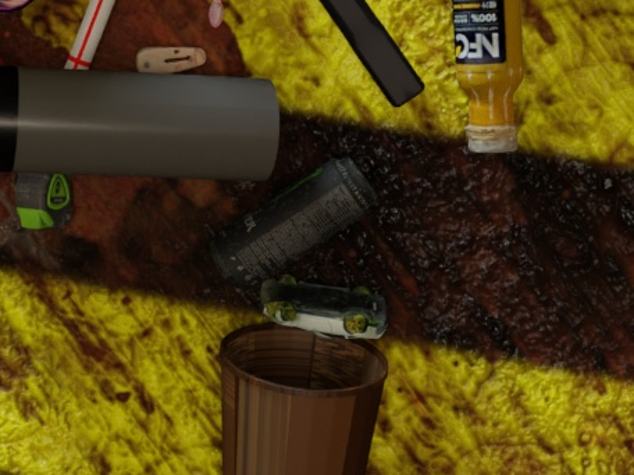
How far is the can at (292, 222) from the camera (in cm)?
103.3
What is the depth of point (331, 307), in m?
1.02
